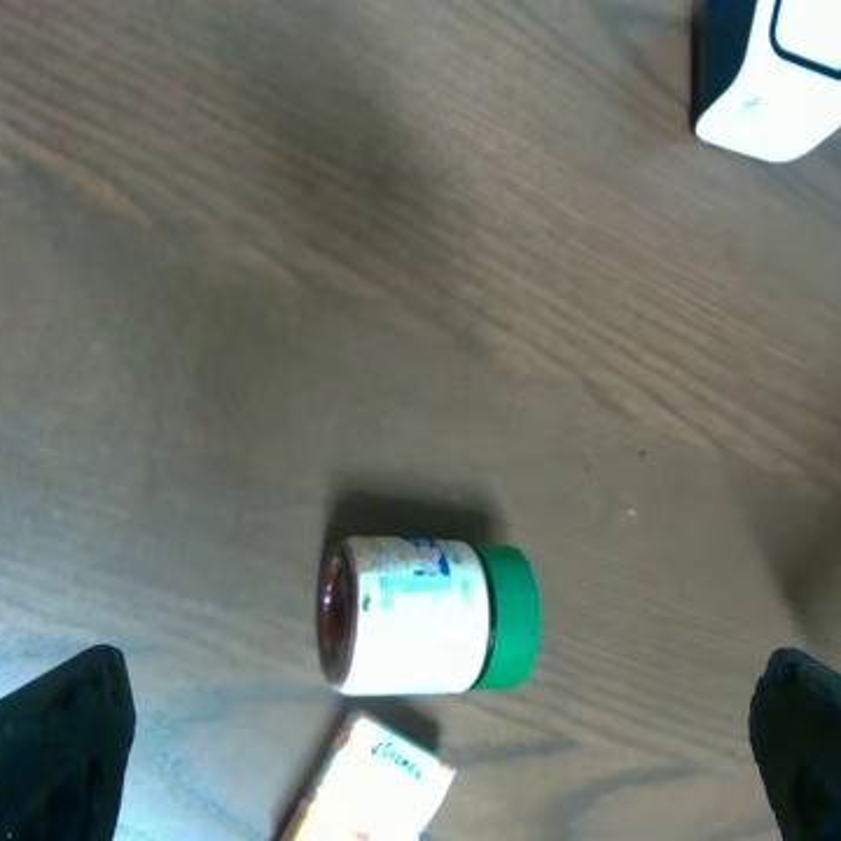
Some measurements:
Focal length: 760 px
**How much is the width of the jar in m? Leave out the unit.**
0.063

**Compute the real length of the jar. In m, please. Leave out the unit.**
0.099

**Estimate how far from the lens the jar is. In m, please. Leave out the unit.**
0.309

